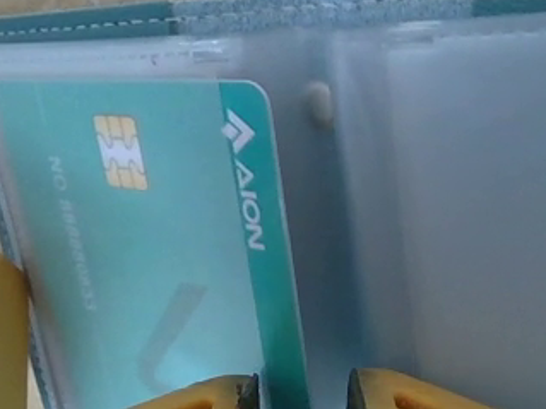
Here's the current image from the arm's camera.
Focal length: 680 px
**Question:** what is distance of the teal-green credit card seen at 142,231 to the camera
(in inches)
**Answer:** 4.1 inches.

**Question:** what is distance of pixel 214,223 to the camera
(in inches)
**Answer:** 3.7 inches.

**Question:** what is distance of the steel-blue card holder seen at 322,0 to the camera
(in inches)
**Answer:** 3.3 inches.

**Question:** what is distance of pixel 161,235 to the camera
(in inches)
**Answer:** 4.0 inches.

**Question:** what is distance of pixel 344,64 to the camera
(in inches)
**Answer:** 3.2 inches.

